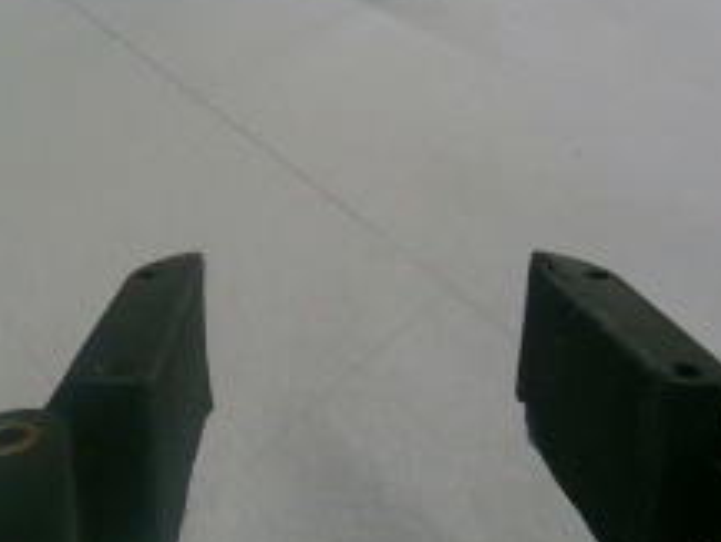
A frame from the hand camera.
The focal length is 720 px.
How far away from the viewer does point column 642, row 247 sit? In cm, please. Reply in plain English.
In camera coordinates, point column 642, row 247 has a depth of 19.5 cm.
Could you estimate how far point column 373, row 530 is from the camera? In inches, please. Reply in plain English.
In this image, the depth of point column 373, row 530 is roughly 6.1 in.
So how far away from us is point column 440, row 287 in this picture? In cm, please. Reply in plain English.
Seen from the camera, point column 440, row 287 lies at a depth of 19.1 cm.
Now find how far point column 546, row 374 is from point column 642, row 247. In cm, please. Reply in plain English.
The segment joining point column 642, row 247 and point column 546, row 374 has a length of 11.1 cm.
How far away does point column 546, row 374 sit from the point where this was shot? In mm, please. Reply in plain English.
Looking through the camera, point column 546, row 374 is about 96 mm away.
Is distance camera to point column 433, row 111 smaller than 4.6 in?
No.
